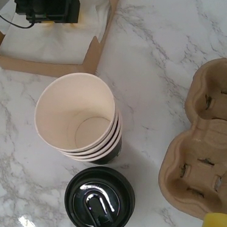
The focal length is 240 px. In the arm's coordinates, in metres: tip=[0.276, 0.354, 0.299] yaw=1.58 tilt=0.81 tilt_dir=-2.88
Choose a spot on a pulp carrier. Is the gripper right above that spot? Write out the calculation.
Pulp carrier: pixel (220, 145)
Spot straight below the gripper: (133, 220)
Gap right in the picture ≈ 0.116 m
Gap up in the picture ≈ 0.090 m
Picture right, in the arm's axes = (cos(yaw), sin(yaw)) = (cos(1.58), sin(1.58)) = (-0.009, 1.000)
Picture up, in the arm's axes = (-sin(yaw), cos(yaw)) = (-1.000, -0.009)
Move = gap right × picture right + gap up × picture up = 0.116 × (-0.009, 1.000) + 0.090 × (-1.000, -0.009) = (-0.091, 0.115) m
New position = tip + move = (0.276, 0.354) + (-0.091, 0.115) = (0.185, 0.469) m
Distance to move = √((-0.091)² + 0.115²) = 0.147 m
Lined up (within 0.02 m)? 0.147 ≥ 0.02, so no
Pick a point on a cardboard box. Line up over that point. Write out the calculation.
Cardboard box: pixel (43, 65)
Spot straight below the gripper: (133, 220)
Gap right in the picture ≈ -0.133 m
Gap up in the picture ≈ 0.250 m
Picture right, in the arm's axes = (cos(yaw), sin(yaw)) = (cos(1.58), sin(1.58)) = (-0.009, 1.000)
Picture up, in the arm's axes = (-sin(yaw), cos(yaw)) = (-1.000, -0.009)
Move = gap right × picture right + gap up × picture up = -0.133 × (-0.009, 1.000) + 0.250 × (-1.000, -0.009) = (-0.249, -0.135) m
New position = tip + move = (0.276, 0.354) + (-0.249, -0.135) = (0.027, 0.219) m
Distance to move = √((-0.249)² + (-0.135)²) = 0.283 m
Lined up before moving (within 0.02 m)? 0.283 ≥ 0.02, so no
